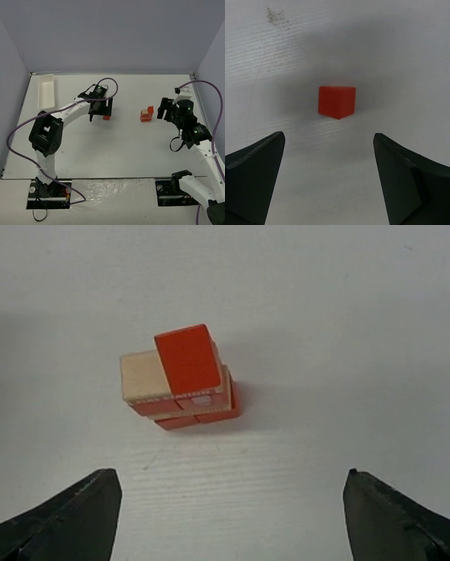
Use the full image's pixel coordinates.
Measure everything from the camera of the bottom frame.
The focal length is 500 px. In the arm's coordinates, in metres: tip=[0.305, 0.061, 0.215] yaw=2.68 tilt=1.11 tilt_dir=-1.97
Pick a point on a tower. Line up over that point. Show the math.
Tower: at (181, 376)
Spot straight below the gripper: (272, 516)
Error right in the picture ~ -0.043 m
Error up in the picture ~ 0.073 m
Picture right, in the arm's axes = (cos(yaw), sin(yaw)) = (cos(2.68), sin(2.68)) = (-0.895, 0.445)
Picture up, in the arm's axes = (-sin(yaw), cos(yaw)) = (-0.445, -0.895)
Move = error right * picture right + error up * picture up = -0.043 * (-0.895, 0.445) + 0.073 * (-0.445, -0.895) = (0.006, -0.084) m
Target = tip + move = (0.305, 0.061) + (0.006, -0.084) = (0.311, -0.023) m
Length of the move = sqrt(0.006**2 + (-0.084)**2) = 0.084 m
Lined up before the move (within 0.02 m)? 0.084 >= 0.02, so no
